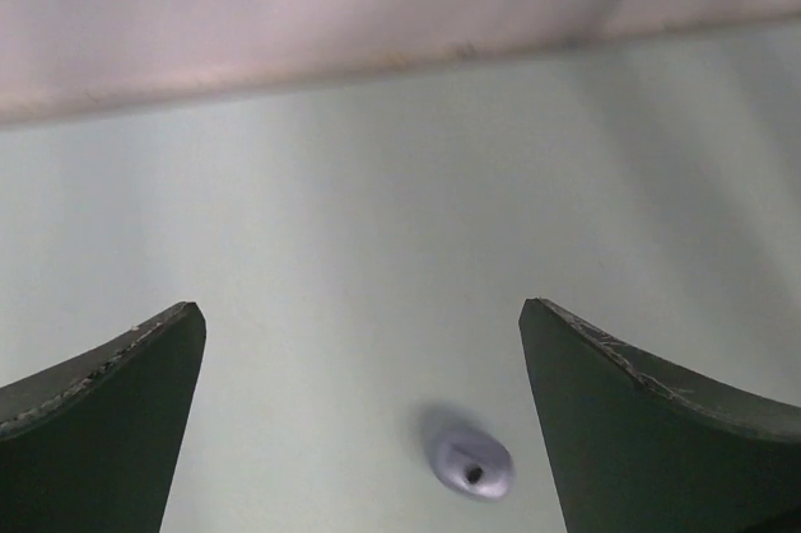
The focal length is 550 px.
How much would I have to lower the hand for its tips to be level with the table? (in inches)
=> 12.2 inches
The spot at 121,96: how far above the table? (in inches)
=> 0.0 inches
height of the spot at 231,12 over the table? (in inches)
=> 3.2 inches
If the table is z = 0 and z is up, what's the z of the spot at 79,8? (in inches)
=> 3.9 inches
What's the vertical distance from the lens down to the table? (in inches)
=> 17.9 inches
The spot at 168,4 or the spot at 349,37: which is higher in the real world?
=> The spot at 168,4
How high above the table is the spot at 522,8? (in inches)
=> 1.9 inches
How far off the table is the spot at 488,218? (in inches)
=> 0.0 inches
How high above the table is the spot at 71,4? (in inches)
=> 4.2 inches
